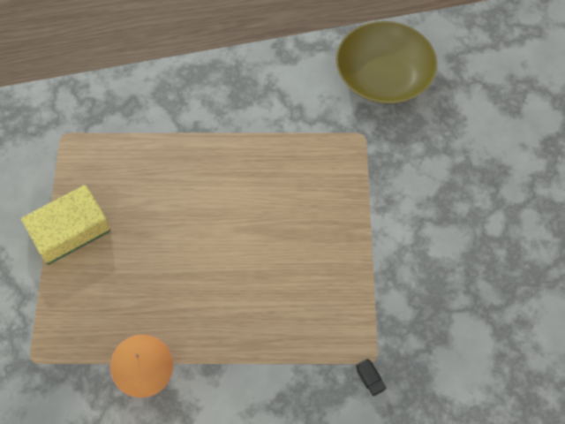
* **camera range to the plug near (370,377):** 1041 mm
* **farther object (the sponge near (66,224) | pixel (363,15)):** pixel (363,15)
* **nearest to cam (the bowl near (386,62)|pixel (298,8)):** the bowl near (386,62)
* **camera range gap pixel (336,147) over pixel (142,397):** 195 mm
* **pixel (167,360) distance from lens:** 1015 mm
* **spatial distance pixel (142,397) to the plug near (370,377):** 271 mm
